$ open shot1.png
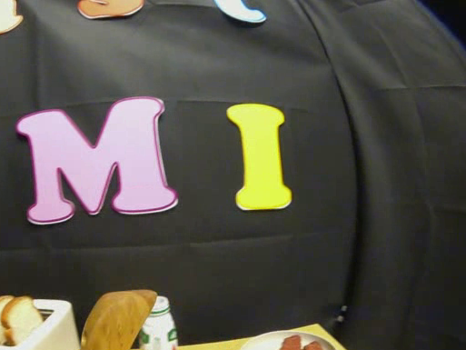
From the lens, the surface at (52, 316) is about 14.2 in away.
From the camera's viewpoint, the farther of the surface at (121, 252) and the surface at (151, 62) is the surface at (151, 62).
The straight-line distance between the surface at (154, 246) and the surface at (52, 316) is 12.3 in.
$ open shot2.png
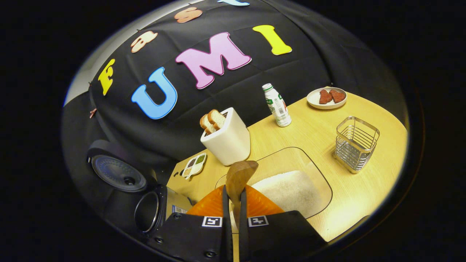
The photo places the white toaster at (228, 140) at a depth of 14.8 in.
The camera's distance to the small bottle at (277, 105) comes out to 16.3 in.
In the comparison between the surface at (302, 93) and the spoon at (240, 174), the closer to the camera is the spoon at (240, 174).
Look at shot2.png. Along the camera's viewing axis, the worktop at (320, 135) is 12.1 in out.
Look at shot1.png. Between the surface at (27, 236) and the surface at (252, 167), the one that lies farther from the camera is the surface at (252, 167).
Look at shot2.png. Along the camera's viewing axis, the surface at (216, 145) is 15.3 in out.
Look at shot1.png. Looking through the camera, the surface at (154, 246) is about 25.3 in away.
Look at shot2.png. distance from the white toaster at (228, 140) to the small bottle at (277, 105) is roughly 9.4 in
